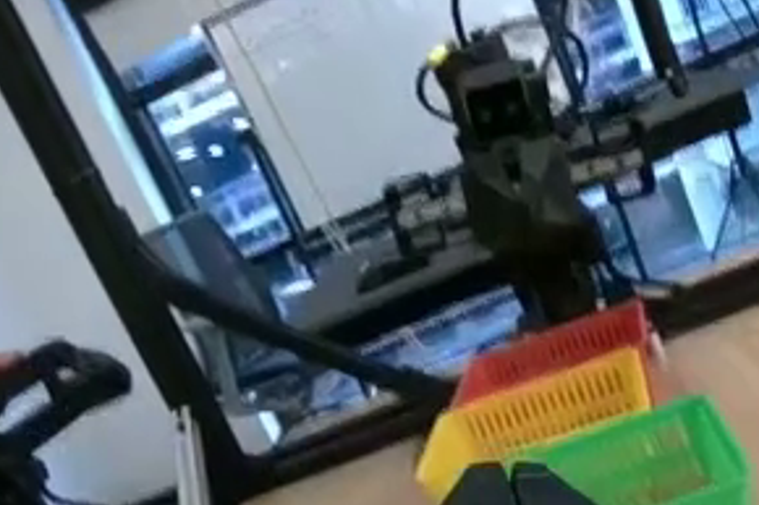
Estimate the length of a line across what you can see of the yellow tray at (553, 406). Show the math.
Real size ≈ 17.2 cm
Opposite edges: (419, 466), (645, 367)
Size in pixels = √((645 - 419)² + (466 - 367)²) = 247 px
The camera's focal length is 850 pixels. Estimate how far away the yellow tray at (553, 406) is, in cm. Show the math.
Depth = focal length × real size / size in pixels = 850 × 17.2 / 247 = 59.2 cm
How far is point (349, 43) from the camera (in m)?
3.242
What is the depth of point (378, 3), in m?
3.200
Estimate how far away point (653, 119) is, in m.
1.121
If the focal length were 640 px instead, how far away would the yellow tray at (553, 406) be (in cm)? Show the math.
Depth = focal length × real size / size in pixels = 640 × 17.2 / 247 = 44.6 cm
